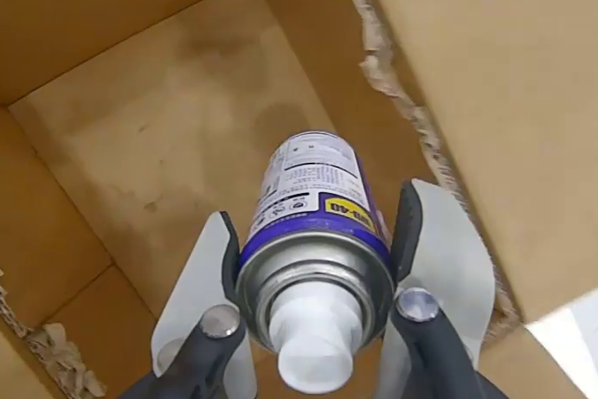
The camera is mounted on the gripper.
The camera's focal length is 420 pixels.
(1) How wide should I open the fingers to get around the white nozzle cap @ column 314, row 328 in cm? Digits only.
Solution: 2.0
